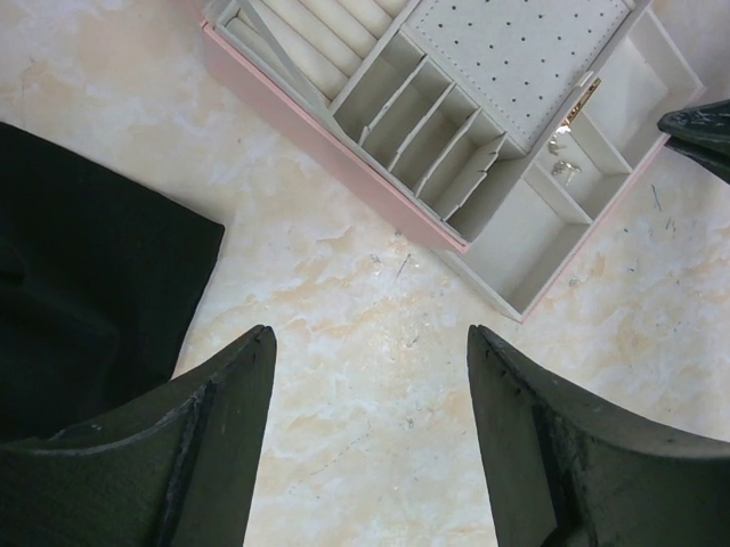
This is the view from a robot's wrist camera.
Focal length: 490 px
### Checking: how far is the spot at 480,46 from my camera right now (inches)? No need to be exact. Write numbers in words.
Eleven inches

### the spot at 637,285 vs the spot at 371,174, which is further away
The spot at 637,285

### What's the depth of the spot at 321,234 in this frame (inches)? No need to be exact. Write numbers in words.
Thirteen inches

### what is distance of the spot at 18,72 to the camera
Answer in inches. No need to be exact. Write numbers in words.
Ten inches

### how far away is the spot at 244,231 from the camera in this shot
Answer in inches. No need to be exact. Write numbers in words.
Twelve inches

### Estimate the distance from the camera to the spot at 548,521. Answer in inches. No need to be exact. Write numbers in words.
Three inches

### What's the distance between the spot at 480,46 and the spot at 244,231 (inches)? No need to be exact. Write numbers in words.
Seven inches

